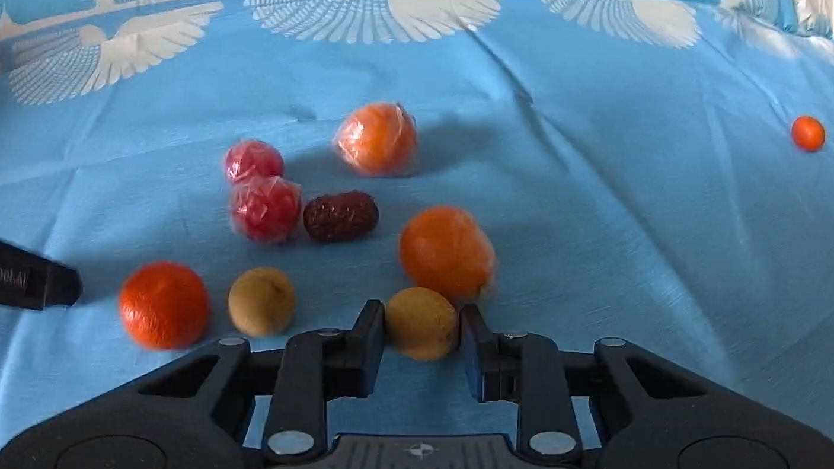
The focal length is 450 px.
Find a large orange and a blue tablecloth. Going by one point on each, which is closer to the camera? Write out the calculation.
Large orange: pixel (446, 251), depth ≈ 16.5 cm
Blue tablecloth: pixel (604, 227), depth ≈ 20.9 cm
Compare the depths: 16.5 < 20.9
Answer: large orange
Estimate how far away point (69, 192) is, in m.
0.21
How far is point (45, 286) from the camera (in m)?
0.14
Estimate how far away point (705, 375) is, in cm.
14.5
